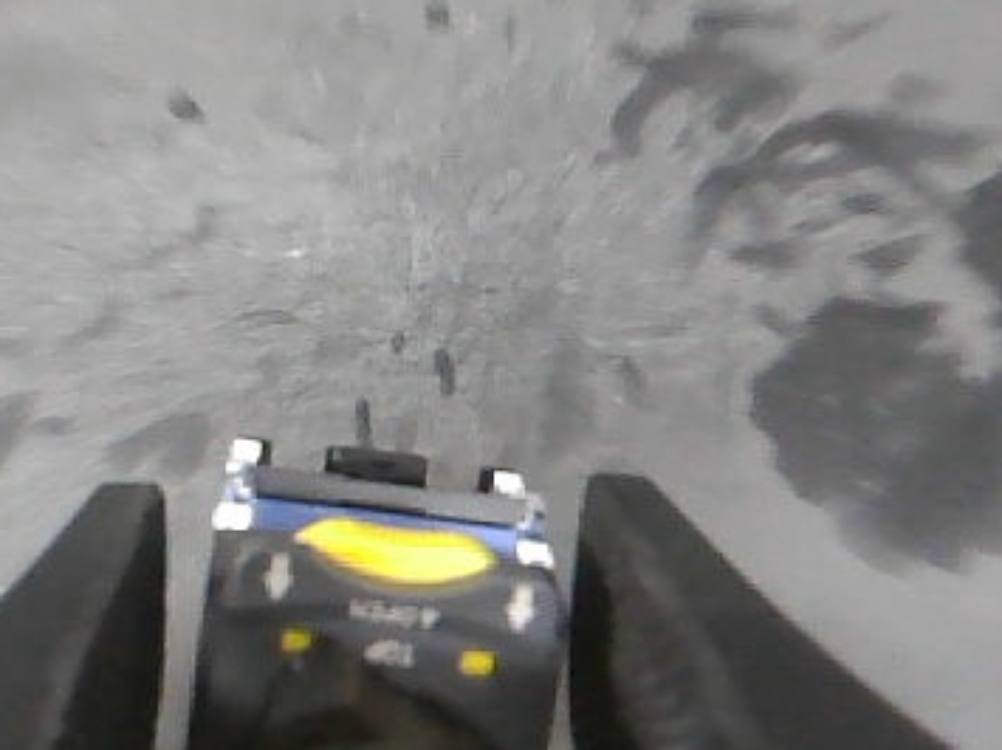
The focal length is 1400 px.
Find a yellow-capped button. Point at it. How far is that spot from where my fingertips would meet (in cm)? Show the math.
Where the fingertips would meet: at (370, 586), depth ≈ 12.0 cm
Yellow-capped button: at (382, 551), depth ≈ 10.6 cm
Ahead = object depth - fingertip depth = 10.6 - 12.0 = -1.4 cm
Right of the fingertips ≈ 0.1 cm
Down from the fingertips ≈ -0.6 cm
Straight-line distance = sqrt(ahead^2 + right^2 + down^2) = sqrt((-1.4)^2 + 0.1^2 + (-0.6)^2) = 1.5 cm
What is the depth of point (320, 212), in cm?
29.9
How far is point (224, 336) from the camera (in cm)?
28.7
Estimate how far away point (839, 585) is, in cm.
25.4
